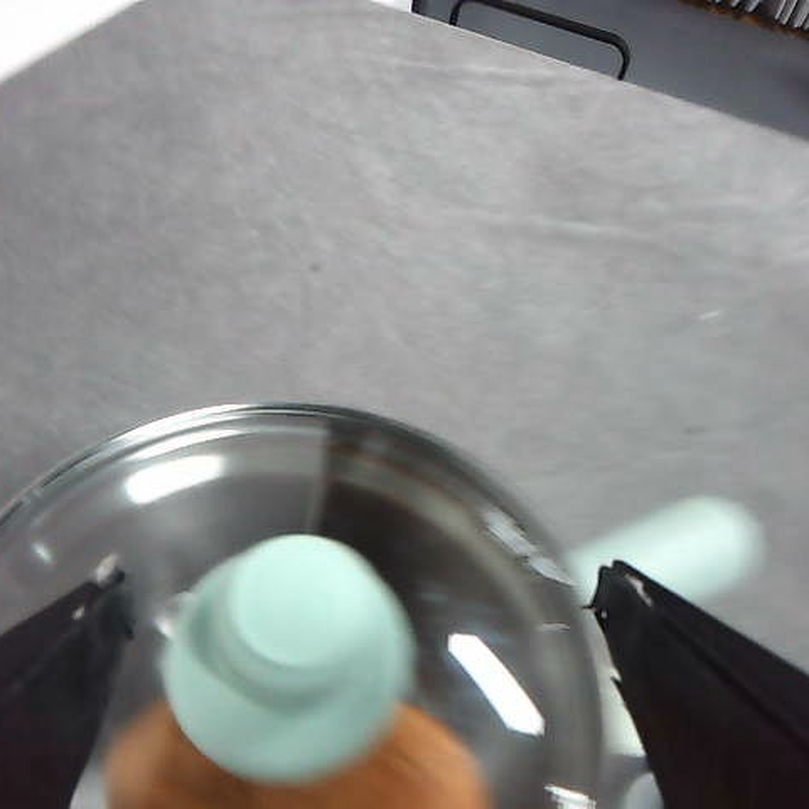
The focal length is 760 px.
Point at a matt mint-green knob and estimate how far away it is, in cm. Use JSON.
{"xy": [292, 656], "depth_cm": 13.6}
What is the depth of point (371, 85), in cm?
62.9
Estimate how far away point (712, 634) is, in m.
0.095
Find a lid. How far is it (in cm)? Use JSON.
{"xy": [258, 590], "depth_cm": 13.9}
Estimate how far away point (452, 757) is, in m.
0.173
